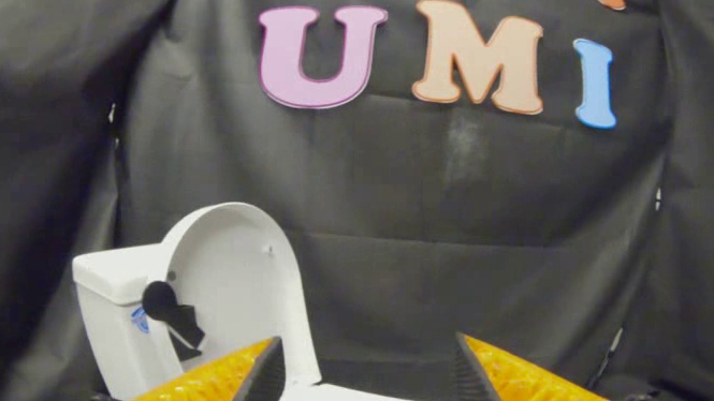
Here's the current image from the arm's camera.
Find out if the tank seen at (x=113, y=311) is farther than 20 inches from the camera
Options: Yes | No
No
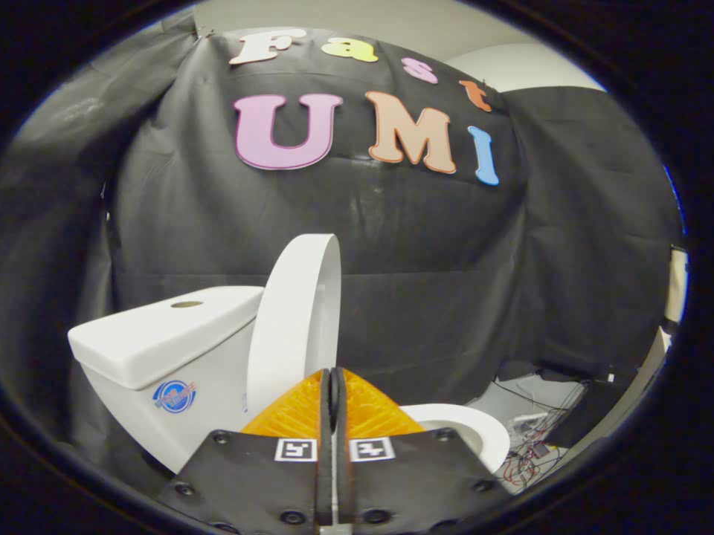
Find out if the tank seen at (x=167, y=348) is farther than 4.2 inches from the camera
Options: No | Yes
Yes
